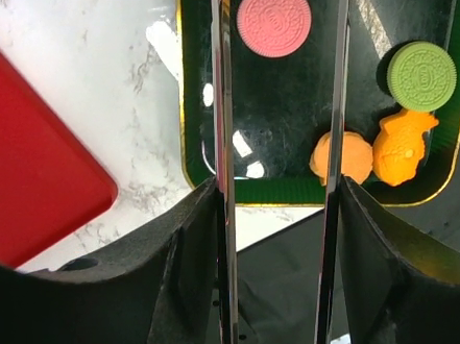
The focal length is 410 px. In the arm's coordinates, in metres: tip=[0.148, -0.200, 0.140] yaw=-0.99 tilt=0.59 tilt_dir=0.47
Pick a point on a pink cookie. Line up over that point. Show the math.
Pink cookie: pixel (273, 19)
Where the gripper would land: (264, 107)
Offset right in the picture ≈ 0.006 m
Offset up in the picture ≈ 0.057 m
Picture right, in the arm's axes = (cos(yaw), sin(yaw)) = (cos(-0.99), sin(-0.99)) = (0.549, -0.836)
Picture up, in the arm's axes = (-sin(yaw), cos(yaw)) = (0.836, 0.549)
Move = offset right * picture right + offset up * picture up = 0.006 * (0.549, -0.836) + 0.057 * (0.836, 0.549) = (0.051, 0.026) m
Goal = tip + move = (0.148, -0.200) + (0.051, 0.026) = (0.199, -0.174) m
Distance to move = sqrt(0.051^2 + 0.026^2) = 0.057 m
Lined up before moving (within 0.02 m)? 0.057 >= 0.02, so no
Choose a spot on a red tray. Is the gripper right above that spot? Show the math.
Red tray: pixel (21, 181)
Where the gripper would land: (264, 107)
Offset right in the picture ≈ -0.166 m
Offset up in the picture ≈ -0.049 m
Picture right, in the arm's axes = (cos(yaw), sin(yaw)) = (cos(-0.99), sin(-0.99)) = (0.549, -0.836)
Picture up, in the arm's axes = (-sin(yaw), cos(yaw)) = (0.836, 0.549)
Move = offset right * picture right + offset up * picture up = -0.166 * (0.549, -0.836) + (-0.049) * (0.836, 0.549) = (-0.132, 0.112) m
Goal = tip + move = (0.148, -0.200) + (-0.132, 0.112) = (0.016, -0.088) m
Distance to move = sqrt((-0.132)^2 + 0.112^2) = 0.173 m
Lined up (within 0.02 m)? 0.173 >= 0.02, so no
